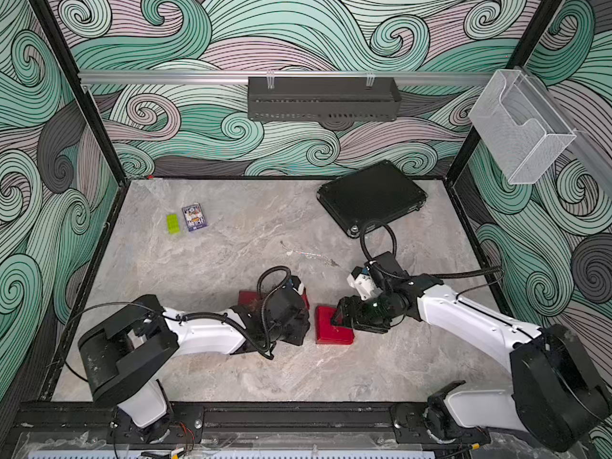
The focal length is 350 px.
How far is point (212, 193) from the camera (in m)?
1.201
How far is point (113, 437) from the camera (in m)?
0.726
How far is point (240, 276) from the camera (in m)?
0.993
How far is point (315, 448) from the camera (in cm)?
72.2
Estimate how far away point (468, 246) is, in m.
1.066
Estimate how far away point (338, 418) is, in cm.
76.4
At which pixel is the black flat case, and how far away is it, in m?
(361, 210), 1.084 m
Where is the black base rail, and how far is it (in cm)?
(402, 423), 73.3 cm
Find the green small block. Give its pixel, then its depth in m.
(173, 225), 1.087 m
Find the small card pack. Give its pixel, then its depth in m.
(194, 217), 1.104 m
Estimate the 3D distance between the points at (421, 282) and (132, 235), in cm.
84.2
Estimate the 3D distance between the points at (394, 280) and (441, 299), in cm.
12.2
